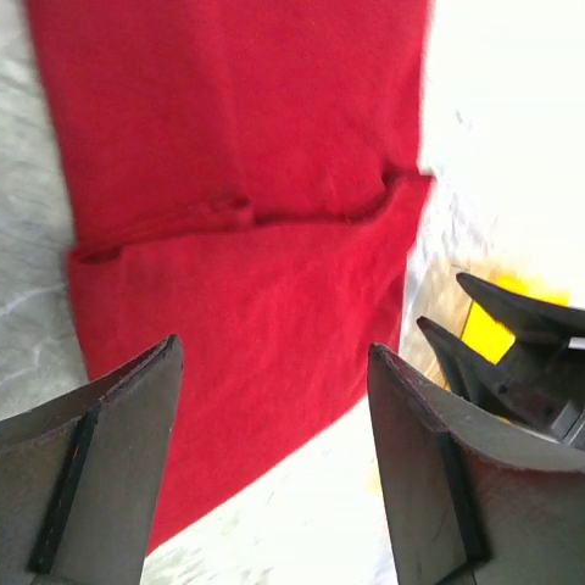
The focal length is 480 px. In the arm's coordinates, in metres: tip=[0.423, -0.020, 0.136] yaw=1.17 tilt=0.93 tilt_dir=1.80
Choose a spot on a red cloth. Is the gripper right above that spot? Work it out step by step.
Red cloth: pixel (239, 137)
Where the gripper would land: (109, 272)
Error right in the picture ~ 0.080 m
Error up in the picture ~ 0.055 m
Picture right, in the arm's axes = (cos(yaw), sin(yaw)) = (cos(1.17), sin(1.17)) = (0.390, 0.921)
Picture up, in the arm's axes = (-sin(yaw), cos(yaw)) = (-0.921, 0.390)
Move = error right * picture right + error up * picture up = 0.080 * (0.390, 0.921) + 0.055 * (-0.921, 0.390) = (-0.019, 0.095) m
New position = tip + move = (0.423, -0.020) + (-0.019, 0.095) = (0.404, 0.075) m
Distance to move = sqrt((-0.019)**2 + 0.095**2) = 0.097 m
Lined up (within 0.02 m)? 0.097 >= 0.02, so no
